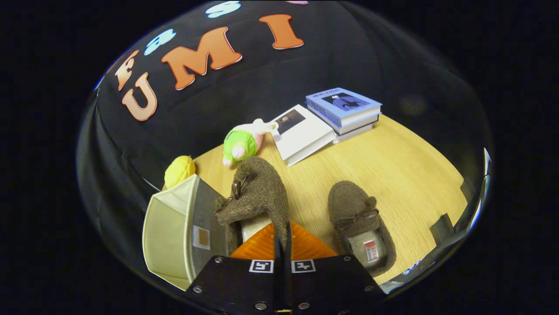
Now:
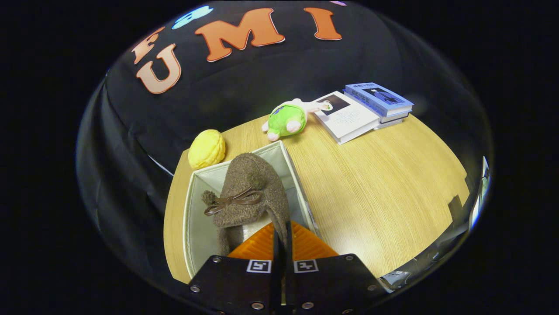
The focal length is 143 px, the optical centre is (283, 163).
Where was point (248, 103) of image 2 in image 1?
[218, 126]
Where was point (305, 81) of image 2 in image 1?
[269, 98]
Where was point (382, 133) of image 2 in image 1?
[342, 147]
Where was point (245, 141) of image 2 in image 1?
[212, 166]
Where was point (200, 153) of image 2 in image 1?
[172, 178]
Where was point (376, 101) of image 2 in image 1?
[330, 109]
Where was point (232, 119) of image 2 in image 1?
[206, 143]
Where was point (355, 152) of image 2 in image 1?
[303, 174]
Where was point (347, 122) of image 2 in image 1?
[298, 140]
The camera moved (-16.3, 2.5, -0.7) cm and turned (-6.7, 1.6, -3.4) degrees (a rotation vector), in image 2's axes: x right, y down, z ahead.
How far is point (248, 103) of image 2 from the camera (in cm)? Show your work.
Match in image 1: (218, 126)
Lens distortion: too large to triangulate
Depth ≈ 61.9 cm
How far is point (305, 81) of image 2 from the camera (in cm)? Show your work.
Match in image 1: (269, 98)
Lens distortion: too large to triangulate
Depth ≈ 57.6 cm
